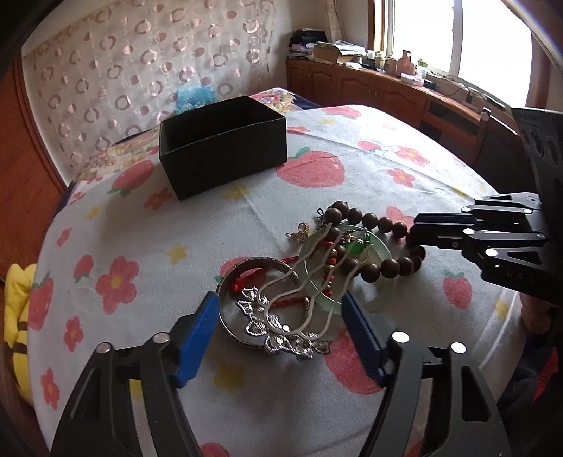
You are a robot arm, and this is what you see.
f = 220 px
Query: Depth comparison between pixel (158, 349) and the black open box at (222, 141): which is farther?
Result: The black open box at (222, 141).
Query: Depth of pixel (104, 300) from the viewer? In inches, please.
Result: About 5.4 inches.
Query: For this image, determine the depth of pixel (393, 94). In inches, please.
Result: About 39.6 inches.
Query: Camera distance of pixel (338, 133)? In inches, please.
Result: About 11.4 inches.
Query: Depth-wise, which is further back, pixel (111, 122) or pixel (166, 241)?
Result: Pixel (111, 122).
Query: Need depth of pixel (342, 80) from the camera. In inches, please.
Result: About 51.0 inches.
